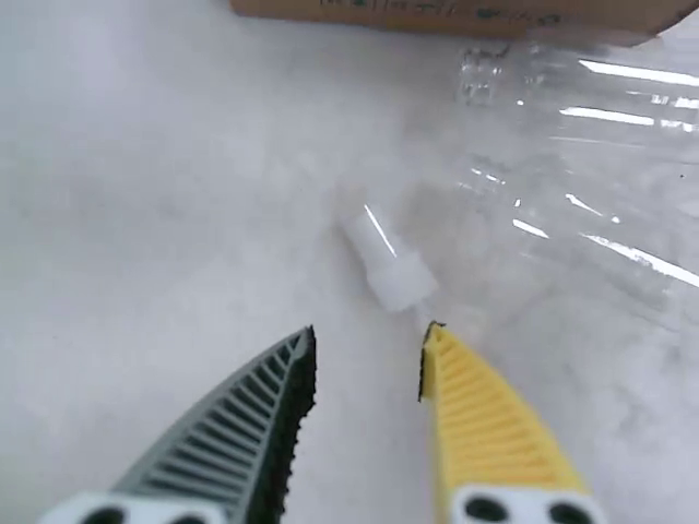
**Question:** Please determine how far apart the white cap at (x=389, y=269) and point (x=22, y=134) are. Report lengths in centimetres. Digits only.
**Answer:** 14.8

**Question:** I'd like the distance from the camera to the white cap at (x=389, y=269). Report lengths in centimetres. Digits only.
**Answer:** 20.1

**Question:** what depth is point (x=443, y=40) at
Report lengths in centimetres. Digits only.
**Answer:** 19.7

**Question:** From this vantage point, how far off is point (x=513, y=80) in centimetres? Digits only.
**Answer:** 20.2

